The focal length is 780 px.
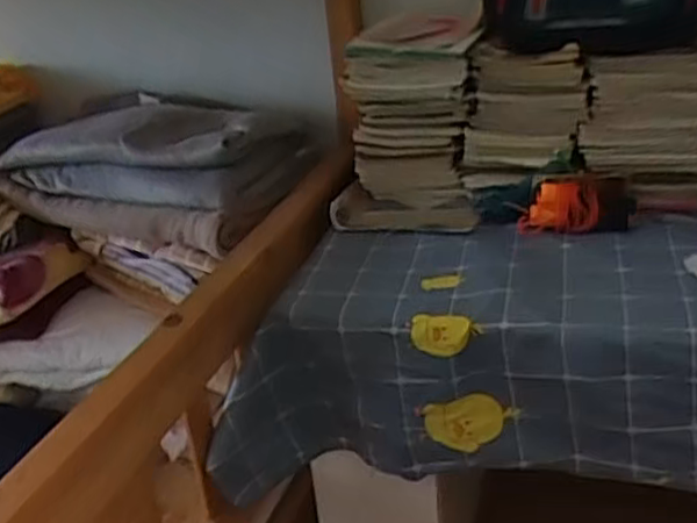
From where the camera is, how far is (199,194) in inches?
58.58

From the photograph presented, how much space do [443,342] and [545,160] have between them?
16.14 inches

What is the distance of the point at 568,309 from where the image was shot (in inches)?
42.51

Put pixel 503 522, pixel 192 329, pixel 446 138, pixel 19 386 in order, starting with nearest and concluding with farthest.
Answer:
pixel 192 329, pixel 446 138, pixel 19 386, pixel 503 522

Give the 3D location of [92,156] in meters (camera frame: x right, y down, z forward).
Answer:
(-0.513, -0.210, 1.550)

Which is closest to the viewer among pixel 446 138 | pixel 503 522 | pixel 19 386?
pixel 446 138

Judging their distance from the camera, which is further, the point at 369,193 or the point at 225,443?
the point at 369,193

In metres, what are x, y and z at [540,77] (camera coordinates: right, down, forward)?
(0.303, -0.291, 1.234)

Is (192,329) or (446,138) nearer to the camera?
(192,329)

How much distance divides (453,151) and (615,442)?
22.18 inches

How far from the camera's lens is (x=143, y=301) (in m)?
1.609

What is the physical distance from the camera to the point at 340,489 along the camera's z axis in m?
1.471

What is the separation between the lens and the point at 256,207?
155.3 cm

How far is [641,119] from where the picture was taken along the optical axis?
1.222 m

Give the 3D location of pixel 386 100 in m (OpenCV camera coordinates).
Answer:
(0.064, -0.272, 1.319)

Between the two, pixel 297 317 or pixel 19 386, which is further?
pixel 19 386

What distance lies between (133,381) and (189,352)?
14.6cm

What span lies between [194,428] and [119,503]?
0.619ft

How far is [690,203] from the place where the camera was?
1248mm

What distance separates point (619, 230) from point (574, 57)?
283mm

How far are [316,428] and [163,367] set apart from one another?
309 mm

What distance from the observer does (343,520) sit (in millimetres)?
1474

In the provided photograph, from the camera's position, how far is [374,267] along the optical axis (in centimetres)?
125.6
